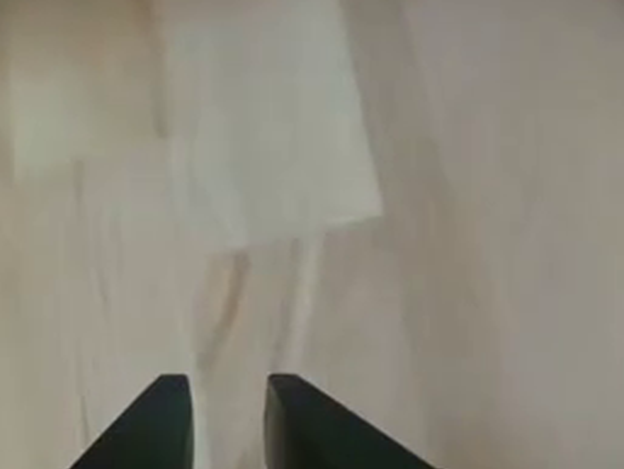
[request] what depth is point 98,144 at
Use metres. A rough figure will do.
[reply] 0.20 metres
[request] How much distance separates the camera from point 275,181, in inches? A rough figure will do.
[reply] 7 inches
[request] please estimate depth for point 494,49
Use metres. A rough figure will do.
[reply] 0.18 metres
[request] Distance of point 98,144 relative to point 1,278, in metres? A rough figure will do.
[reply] 0.04 metres
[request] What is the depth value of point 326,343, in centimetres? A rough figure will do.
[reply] 17 centimetres
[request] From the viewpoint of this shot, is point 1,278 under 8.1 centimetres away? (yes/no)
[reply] No
